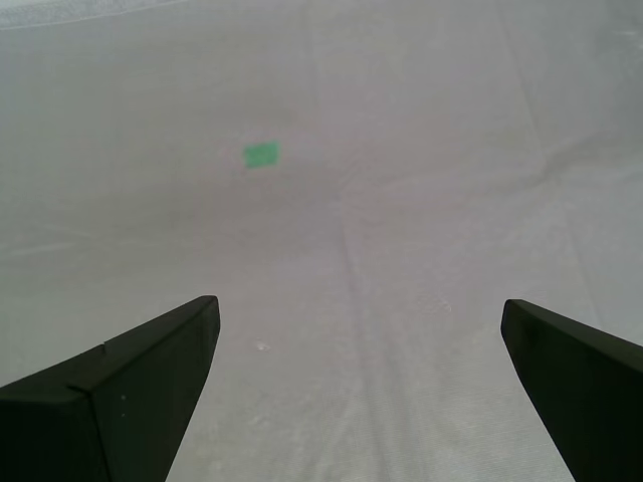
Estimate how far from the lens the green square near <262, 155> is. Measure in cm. Seen from the camera, the green square near <262, 155> lies at a depth of 32.1 cm.
